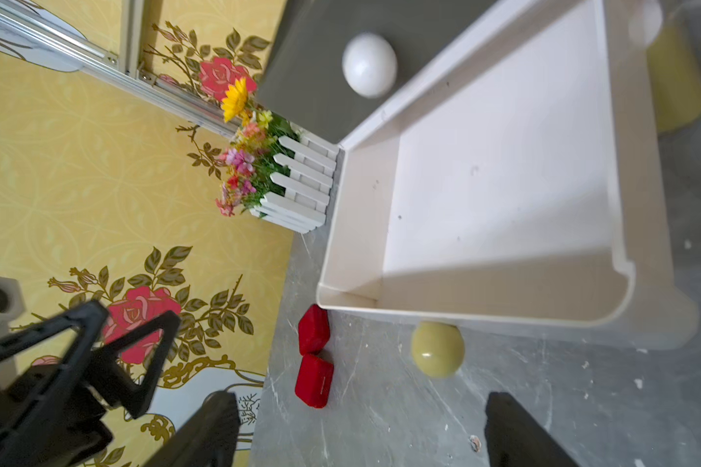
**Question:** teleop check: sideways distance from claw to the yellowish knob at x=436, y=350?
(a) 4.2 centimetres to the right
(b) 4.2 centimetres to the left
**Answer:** a

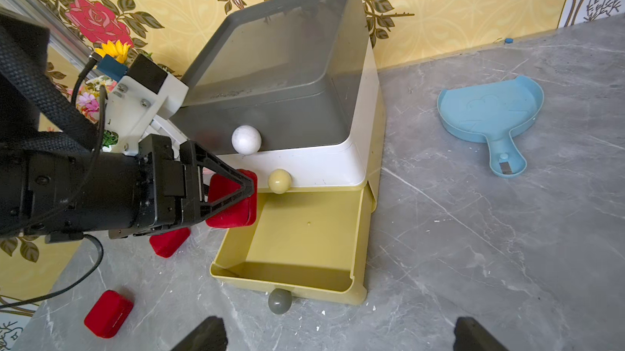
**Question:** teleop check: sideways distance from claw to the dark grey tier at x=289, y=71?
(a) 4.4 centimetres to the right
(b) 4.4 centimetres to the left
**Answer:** b

